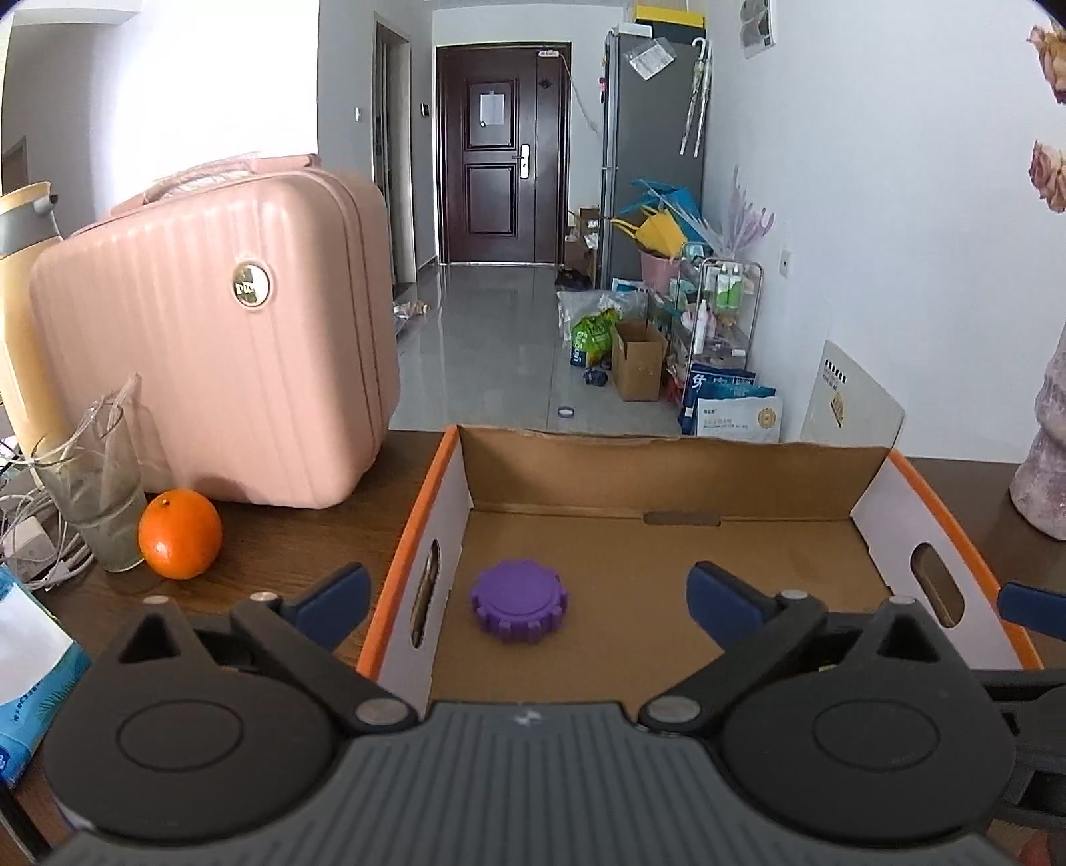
Operator: Give the depth of the cardboard box at 667,480 relative to the camera. Reply in plain English.
Robot: Estimated at 33.1 centimetres.
Operator: In the real world, how wide is the purple toothed cap at 520,601? Reply in plain English.
Robot: The purple toothed cap at 520,601: about 5.3 centimetres.
Operator: what depth is the pink suitcase at 220,334 at
Reply in plain English.
Robot: The camera is 25.4 centimetres from the pink suitcase at 220,334.
